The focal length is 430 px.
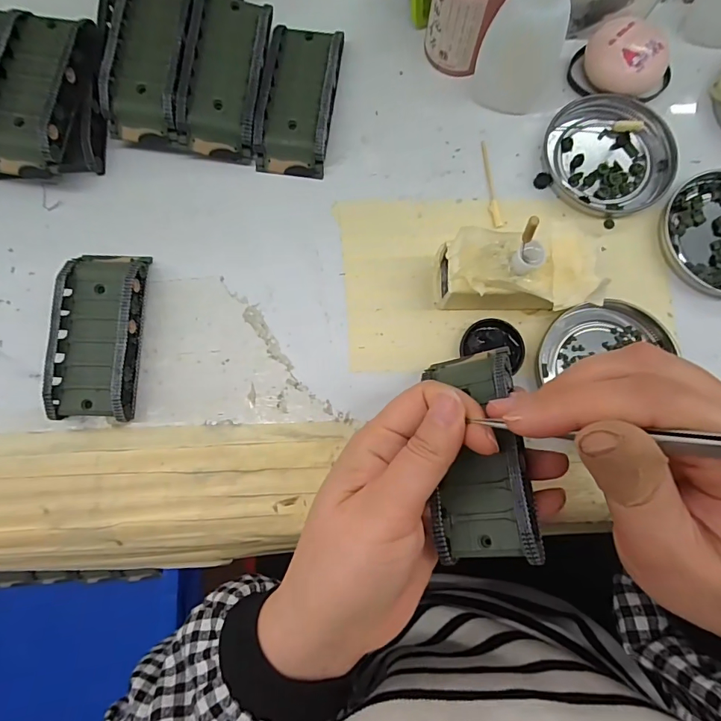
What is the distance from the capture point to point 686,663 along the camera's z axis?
177mm

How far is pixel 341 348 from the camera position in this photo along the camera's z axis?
10.11 inches

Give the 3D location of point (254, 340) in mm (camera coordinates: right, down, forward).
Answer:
(-63, -12, 256)

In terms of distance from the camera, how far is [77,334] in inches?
9.74

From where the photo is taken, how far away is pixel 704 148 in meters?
0.281

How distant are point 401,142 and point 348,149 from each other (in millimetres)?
35

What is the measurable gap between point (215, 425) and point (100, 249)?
13.3 centimetres

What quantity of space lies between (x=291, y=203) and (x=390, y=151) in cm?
7.3

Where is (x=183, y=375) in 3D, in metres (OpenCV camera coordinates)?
(-0.104, 0.009, 0.255)

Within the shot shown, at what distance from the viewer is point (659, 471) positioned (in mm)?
132

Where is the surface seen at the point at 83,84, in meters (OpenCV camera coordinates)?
(-0.165, -0.165, 0.258)

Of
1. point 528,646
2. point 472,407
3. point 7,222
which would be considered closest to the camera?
point 472,407

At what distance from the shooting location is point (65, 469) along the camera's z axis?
0.239 m

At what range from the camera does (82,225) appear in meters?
0.272

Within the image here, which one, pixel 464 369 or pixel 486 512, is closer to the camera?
pixel 486 512

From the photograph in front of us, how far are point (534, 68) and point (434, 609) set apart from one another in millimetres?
339

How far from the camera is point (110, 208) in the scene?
275 millimetres

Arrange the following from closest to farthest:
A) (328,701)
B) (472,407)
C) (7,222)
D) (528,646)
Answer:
(472,407) → (328,701) → (528,646) → (7,222)

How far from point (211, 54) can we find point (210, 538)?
11.12 inches

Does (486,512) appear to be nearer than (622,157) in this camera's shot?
Yes

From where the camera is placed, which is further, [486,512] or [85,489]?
[85,489]

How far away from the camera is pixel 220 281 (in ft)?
0.864

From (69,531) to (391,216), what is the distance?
10.13 inches
